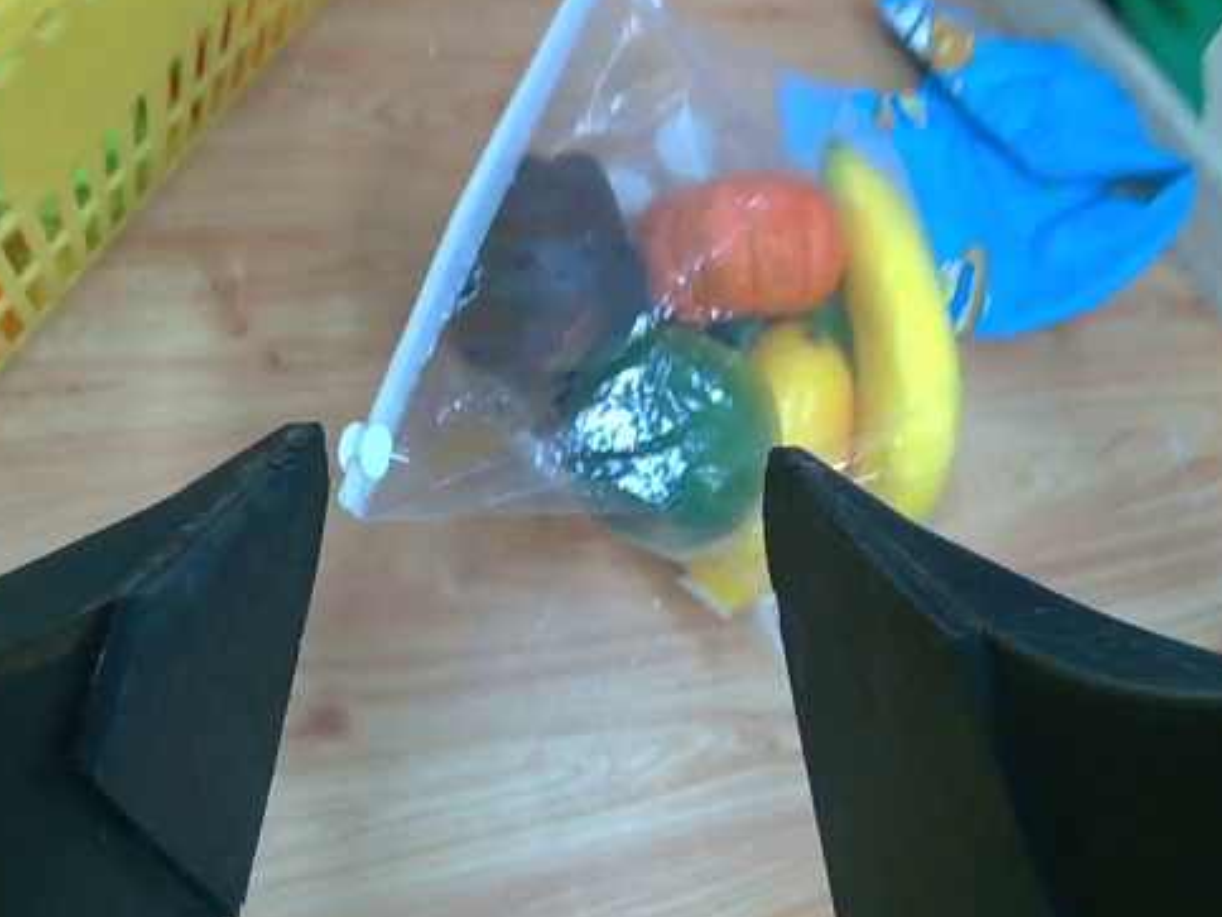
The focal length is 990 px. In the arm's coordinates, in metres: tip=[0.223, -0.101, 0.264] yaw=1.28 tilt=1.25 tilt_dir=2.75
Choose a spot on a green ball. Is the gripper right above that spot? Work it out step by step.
Green ball: pixel (667, 433)
Spot straight below the gripper: (358, 614)
Error right in the picture: about 0.078 m
Error up in the picture: about 0.047 m
Picture right, in the arm's axes = (cos(yaw), sin(yaw)) = (cos(1.28), sin(1.28)) = (0.287, 0.958)
Picture up, in the arm's axes = (-sin(yaw), cos(yaw)) = (-0.958, 0.287)
Move = error right * picture right + error up * picture up = 0.078 * (0.287, 0.958) + 0.047 * (-0.958, 0.287) = (-0.023, 0.088) m
Target = tip + move = (0.223, -0.101) + (-0.023, 0.088) = (0.200, -0.013) m
Distance to move = sqrt((-0.023)^2 + 0.088^2) = 0.091 m
Lined up (within 0.02 m)? 0.091 >= 0.02, so no
